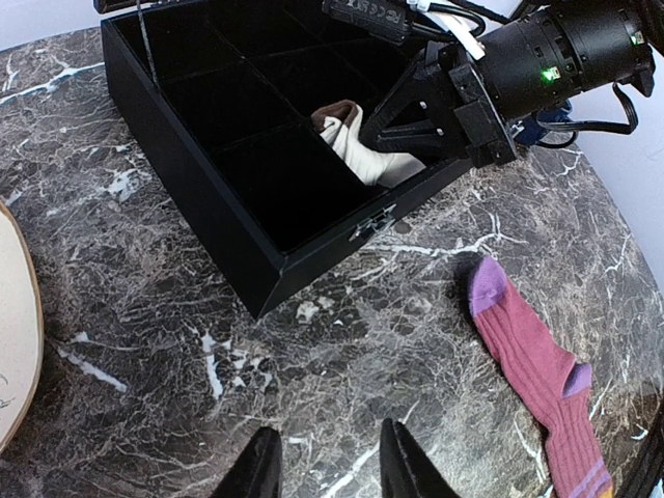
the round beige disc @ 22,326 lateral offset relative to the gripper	left: 17 cm
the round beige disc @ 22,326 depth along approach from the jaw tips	5 cm
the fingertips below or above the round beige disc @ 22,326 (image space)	below
